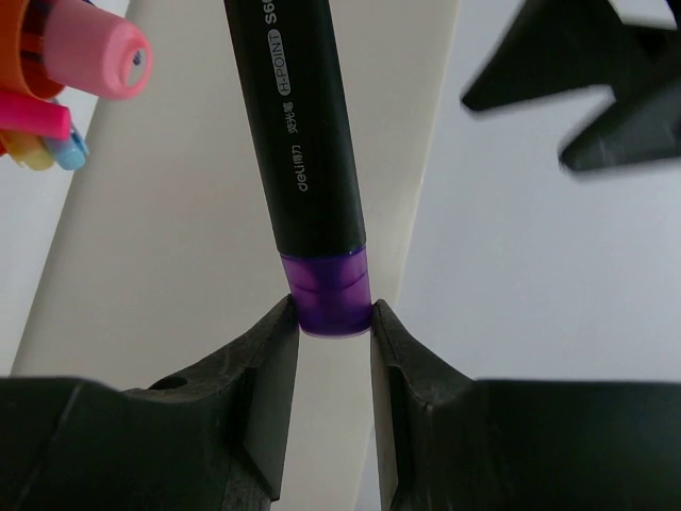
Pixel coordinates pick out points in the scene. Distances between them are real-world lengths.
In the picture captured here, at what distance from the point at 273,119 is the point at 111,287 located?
599mm

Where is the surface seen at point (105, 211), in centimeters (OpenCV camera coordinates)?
(-35.2, -5.9, 59.7)

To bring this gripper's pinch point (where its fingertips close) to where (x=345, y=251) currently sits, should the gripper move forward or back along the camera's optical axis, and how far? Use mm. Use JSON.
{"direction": "back", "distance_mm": 24}

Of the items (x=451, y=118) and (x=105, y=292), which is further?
(x=451, y=118)

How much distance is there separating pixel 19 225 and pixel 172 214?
189 millimetres

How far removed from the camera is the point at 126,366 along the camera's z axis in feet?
1.99

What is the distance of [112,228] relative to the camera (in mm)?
600

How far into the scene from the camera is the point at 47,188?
0.50 metres

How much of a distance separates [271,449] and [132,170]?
61.3cm

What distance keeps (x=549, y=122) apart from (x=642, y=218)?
0.26m

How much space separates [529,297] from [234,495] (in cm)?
75.5

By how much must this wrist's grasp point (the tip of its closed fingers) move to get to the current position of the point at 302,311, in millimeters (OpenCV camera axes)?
(-10, 0, -12)

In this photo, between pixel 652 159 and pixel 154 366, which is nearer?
pixel 652 159

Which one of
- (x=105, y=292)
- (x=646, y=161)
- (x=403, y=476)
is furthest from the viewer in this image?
(x=105, y=292)

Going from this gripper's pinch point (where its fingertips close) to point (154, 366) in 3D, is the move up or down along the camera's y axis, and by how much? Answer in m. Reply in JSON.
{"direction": "down", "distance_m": 0.150}

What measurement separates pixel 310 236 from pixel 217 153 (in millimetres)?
559

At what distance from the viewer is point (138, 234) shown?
60.8 cm

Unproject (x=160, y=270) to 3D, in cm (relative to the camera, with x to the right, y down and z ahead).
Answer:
(-28.0, 2.7, 61.5)

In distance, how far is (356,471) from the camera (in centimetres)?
68.4

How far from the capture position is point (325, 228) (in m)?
0.12

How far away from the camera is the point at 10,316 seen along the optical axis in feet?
1.66

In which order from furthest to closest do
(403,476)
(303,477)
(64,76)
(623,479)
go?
(303,477) > (64,76) > (403,476) > (623,479)

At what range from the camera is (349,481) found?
0.68 meters

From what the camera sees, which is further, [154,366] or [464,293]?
[464,293]

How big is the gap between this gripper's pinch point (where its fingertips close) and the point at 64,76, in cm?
18.3

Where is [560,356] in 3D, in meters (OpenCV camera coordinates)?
(0.387, 0.190, 0.762)

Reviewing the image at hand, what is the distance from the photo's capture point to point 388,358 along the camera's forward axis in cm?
9.0
